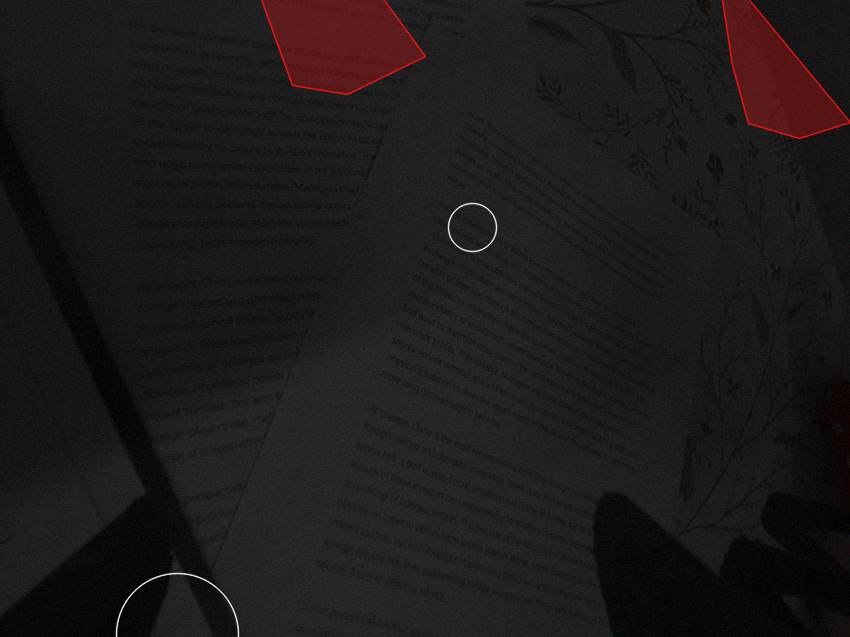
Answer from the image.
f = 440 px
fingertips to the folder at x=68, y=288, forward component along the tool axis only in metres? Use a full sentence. Along where the gripper points, the separation between its tips and the folder at x=68, y=288 is 0.056 m.
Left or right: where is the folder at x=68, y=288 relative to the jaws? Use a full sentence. To center on the folder at x=68, y=288, the arm must translate left.
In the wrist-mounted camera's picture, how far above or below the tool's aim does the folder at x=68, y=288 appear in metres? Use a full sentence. The gripper's vertical error to the folder at x=68, y=288, expressed in its own frame, is 0.022 m up.
